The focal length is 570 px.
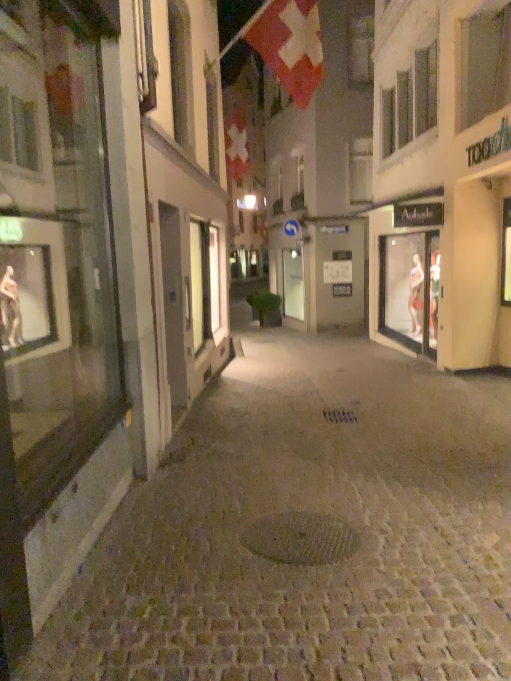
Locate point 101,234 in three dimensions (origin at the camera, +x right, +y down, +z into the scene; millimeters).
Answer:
(-1093, -706, 4059)

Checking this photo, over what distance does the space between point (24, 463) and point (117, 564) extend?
0.77 meters

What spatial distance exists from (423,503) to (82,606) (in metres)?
2.29

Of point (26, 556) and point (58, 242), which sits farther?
point (58, 242)

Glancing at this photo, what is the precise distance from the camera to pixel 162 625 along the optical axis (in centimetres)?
248

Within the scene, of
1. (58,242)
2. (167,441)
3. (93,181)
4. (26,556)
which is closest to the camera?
(26,556)

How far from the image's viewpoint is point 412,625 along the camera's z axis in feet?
8.16

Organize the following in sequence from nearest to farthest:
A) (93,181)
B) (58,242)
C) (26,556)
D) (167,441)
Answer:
(26,556), (58,242), (93,181), (167,441)

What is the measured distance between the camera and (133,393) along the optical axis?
4410 millimetres

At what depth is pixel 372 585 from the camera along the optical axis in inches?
111

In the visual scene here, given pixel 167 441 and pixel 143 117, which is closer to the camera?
pixel 143 117

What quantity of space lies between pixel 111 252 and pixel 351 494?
244 centimetres

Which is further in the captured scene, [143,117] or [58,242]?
[143,117]

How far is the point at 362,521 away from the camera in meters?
3.58

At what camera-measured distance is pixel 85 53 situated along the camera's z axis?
12.7ft

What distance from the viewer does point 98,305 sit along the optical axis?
4.12 meters

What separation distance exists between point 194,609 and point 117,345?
2.18 meters

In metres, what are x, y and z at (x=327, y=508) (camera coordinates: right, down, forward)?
(0.49, 1.17, 3.79)

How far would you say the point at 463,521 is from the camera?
11.7ft

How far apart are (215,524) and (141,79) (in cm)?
339

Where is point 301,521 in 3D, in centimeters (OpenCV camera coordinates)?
(29, 118, 358)

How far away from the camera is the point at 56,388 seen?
4203 millimetres

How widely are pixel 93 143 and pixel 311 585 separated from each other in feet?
10.3
